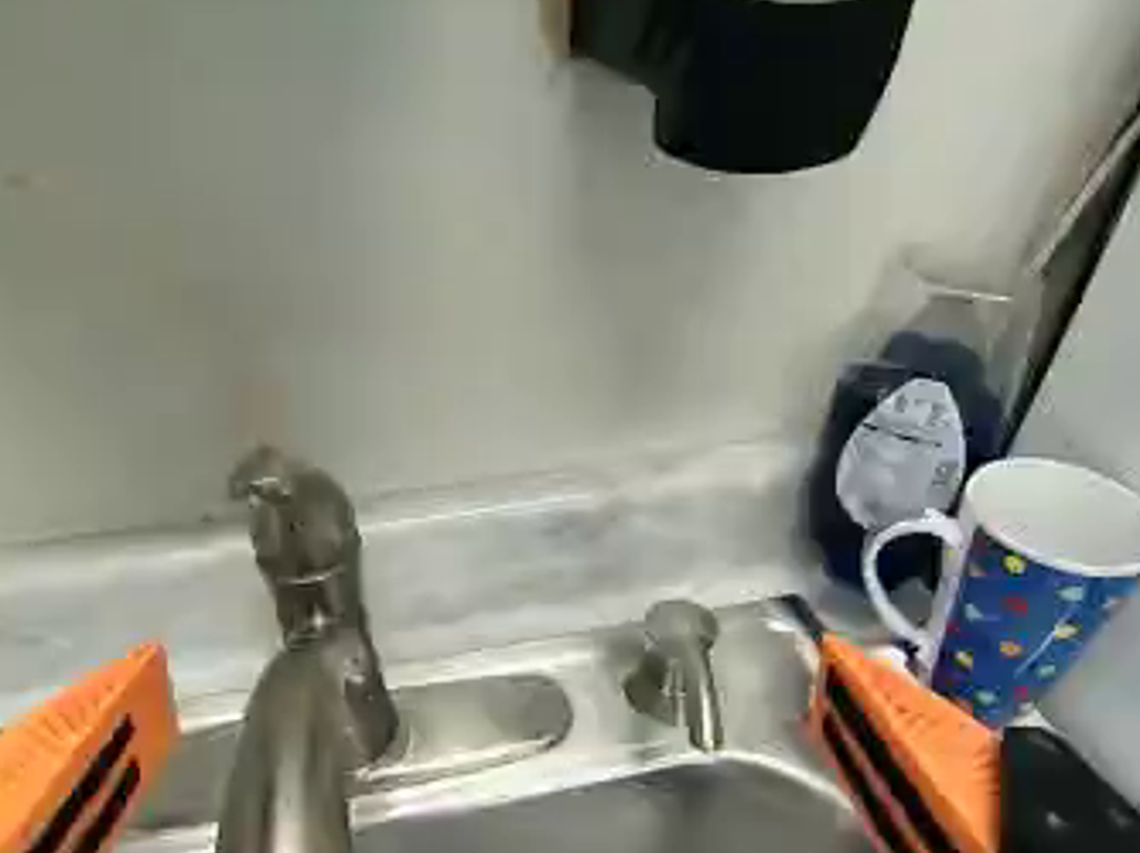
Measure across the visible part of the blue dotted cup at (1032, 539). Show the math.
True size ≈ 13.7 cm
Opposite edges: (915, 658), (1098, 474)
Size in the image = √((1098 − 915)² + (658 − 474)²) = 260 px
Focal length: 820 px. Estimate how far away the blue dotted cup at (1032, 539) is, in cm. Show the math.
Distance from the camera = focal length × true size / size in the image = 820 × 13.7 / 260 = 43.2 cm
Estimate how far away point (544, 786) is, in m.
0.457
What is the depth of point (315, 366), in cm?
43.7
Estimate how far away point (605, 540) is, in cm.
53.1
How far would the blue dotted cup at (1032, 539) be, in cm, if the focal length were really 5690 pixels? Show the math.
Distance from the camera = focal length × true size / size in the image = 5690 × 13.7 / 260 = 299.8 cm
